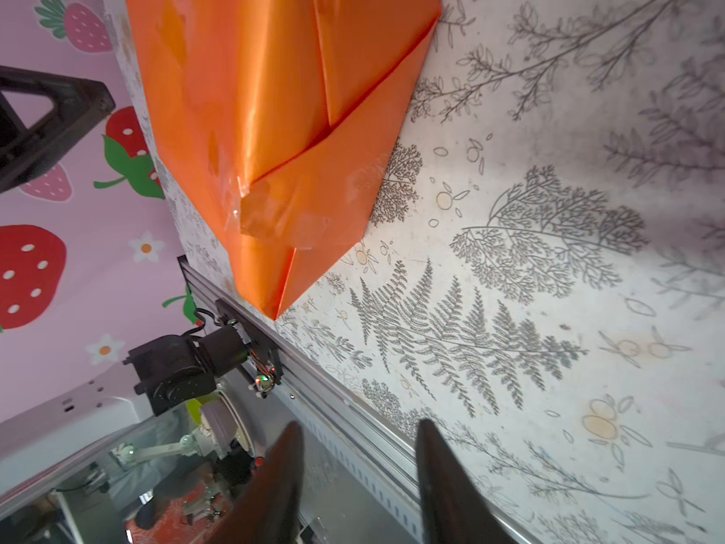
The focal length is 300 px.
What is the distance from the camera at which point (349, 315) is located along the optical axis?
0.266 metres

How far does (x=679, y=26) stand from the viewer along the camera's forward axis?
8.6 cm

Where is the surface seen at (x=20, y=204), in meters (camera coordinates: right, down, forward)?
(-0.569, -0.105, 0.499)

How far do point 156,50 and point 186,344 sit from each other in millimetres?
356

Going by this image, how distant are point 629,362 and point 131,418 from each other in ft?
1.568

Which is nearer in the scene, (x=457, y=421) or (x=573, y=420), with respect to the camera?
(x=573, y=420)

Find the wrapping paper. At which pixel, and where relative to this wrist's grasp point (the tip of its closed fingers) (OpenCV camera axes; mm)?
[260,94], offset (-32, -101, -2)

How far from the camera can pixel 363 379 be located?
0.289 meters

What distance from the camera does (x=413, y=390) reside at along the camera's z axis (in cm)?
23.8

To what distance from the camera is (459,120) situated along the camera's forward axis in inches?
5.48

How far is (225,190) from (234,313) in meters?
0.419

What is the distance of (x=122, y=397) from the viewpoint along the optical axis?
1.162 ft

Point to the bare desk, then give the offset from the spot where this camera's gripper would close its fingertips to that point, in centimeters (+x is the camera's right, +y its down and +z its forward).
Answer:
(565, 245), offset (8.5, -5.9, 3.1)

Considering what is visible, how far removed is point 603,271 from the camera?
4.76 inches

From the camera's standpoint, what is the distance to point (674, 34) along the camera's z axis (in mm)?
87

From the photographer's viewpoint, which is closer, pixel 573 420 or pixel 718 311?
pixel 718 311

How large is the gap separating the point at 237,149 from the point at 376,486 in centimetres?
36.1

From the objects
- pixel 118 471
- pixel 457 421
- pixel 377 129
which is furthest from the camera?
pixel 118 471

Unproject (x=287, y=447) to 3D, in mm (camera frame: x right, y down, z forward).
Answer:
(-20, 45, 84)
